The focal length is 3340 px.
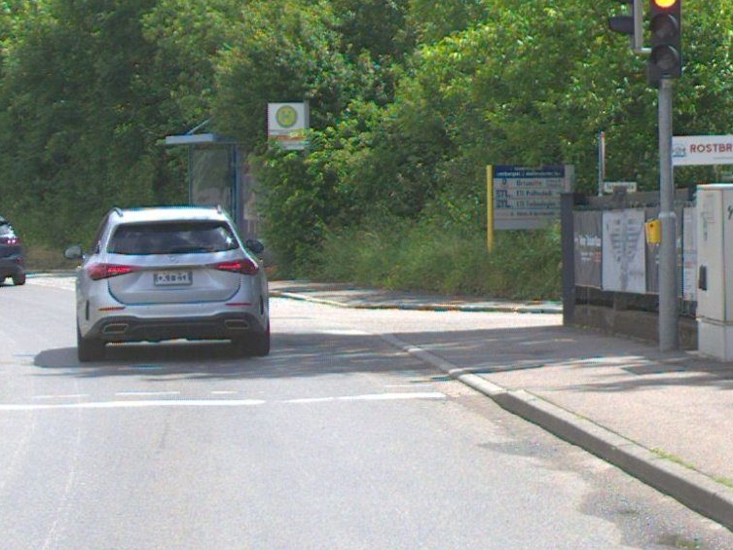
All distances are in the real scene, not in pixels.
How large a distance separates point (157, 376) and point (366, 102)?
36.8m

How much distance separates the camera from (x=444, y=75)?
6499 centimetres

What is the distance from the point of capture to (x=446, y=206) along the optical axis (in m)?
62.2

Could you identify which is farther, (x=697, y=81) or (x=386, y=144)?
(x=386, y=144)

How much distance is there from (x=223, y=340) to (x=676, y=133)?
24.8 m

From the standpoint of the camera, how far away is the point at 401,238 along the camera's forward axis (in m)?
62.1

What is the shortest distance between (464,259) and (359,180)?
8505 mm

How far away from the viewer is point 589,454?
19507 millimetres

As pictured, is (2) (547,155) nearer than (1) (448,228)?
Yes

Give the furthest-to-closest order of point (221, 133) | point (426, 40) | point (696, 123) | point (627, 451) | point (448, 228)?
point (221, 133) → point (426, 40) → point (448, 228) → point (696, 123) → point (627, 451)

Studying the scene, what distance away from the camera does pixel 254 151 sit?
237 feet

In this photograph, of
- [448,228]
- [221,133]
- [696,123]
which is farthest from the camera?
[221,133]

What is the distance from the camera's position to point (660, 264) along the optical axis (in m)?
32.0

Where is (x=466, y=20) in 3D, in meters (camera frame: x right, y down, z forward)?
(1.78, -4.51, 59.49)

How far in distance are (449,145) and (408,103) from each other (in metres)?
2.94

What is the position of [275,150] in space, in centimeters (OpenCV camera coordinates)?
(-179, -246, 6619)

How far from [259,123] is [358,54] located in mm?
2405

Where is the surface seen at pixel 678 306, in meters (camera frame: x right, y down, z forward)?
(2.86, 0.29, 30.51)

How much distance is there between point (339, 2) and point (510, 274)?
46.3ft

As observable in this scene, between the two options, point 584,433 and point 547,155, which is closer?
point 584,433

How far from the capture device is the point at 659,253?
3223 centimetres

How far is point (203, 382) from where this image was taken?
27.9 m

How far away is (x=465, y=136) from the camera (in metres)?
60.7
